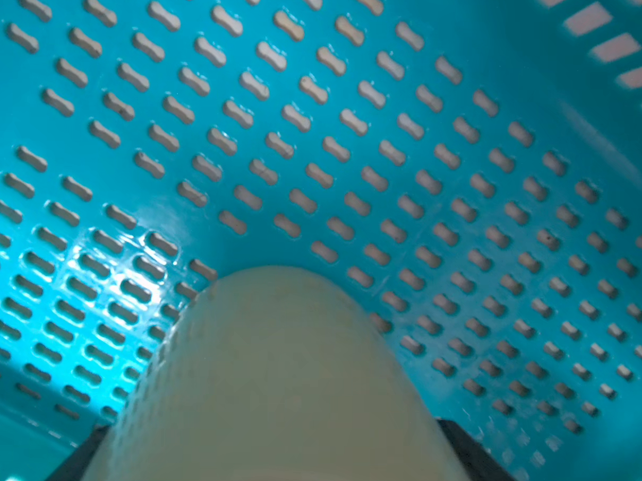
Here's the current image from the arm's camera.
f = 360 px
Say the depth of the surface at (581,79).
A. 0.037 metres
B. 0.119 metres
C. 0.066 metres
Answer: B
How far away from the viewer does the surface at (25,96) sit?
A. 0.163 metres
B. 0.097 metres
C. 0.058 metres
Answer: B
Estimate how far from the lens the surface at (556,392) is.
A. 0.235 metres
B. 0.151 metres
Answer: B
